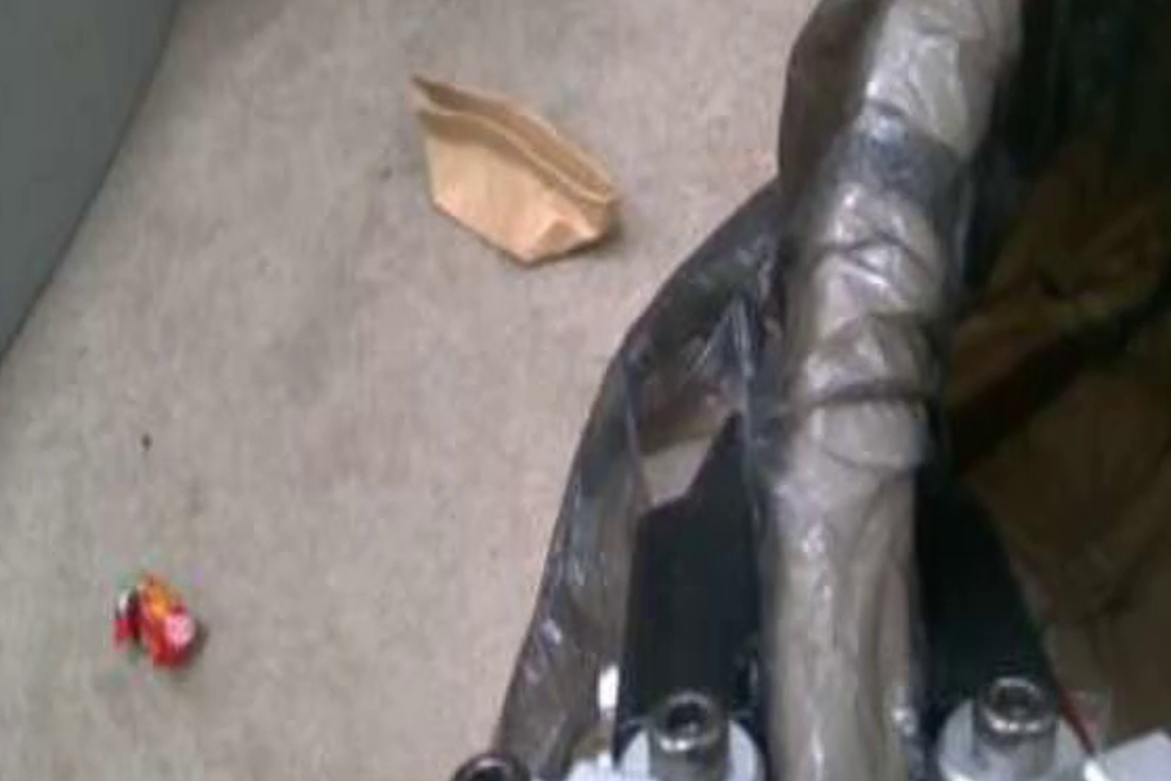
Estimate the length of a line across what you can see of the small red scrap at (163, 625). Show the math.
True span ~ 5.7 cm
Opposite edges: (118, 600), (197, 644)
Span in the image = sqrt((197 - 118)**2 + (644 - 600)**2) = 90 px
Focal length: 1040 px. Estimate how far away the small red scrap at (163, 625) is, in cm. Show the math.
Depth = focal length * true span / span in the image = 1040 * 5.7 / 90 = 65.9 cm
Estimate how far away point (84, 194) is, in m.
0.835
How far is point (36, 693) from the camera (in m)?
0.638
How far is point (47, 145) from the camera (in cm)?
79.1
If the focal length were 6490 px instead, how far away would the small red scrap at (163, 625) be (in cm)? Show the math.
Depth = focal length * true span / span in the image = 6490 * 5.7 / 90 = 411.0 cm
